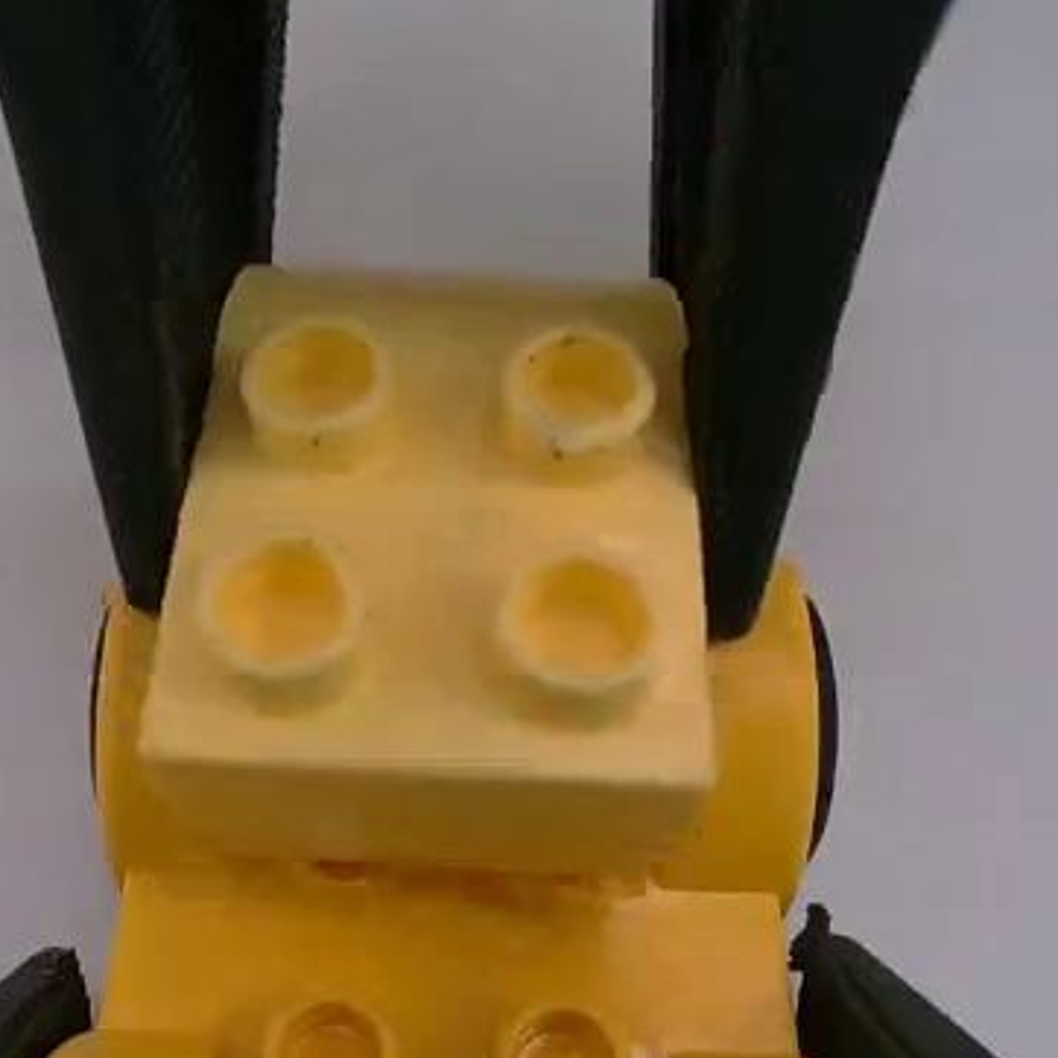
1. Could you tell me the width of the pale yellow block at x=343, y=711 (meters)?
around 0.033m
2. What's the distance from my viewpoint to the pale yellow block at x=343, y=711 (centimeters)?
around 6.6cm
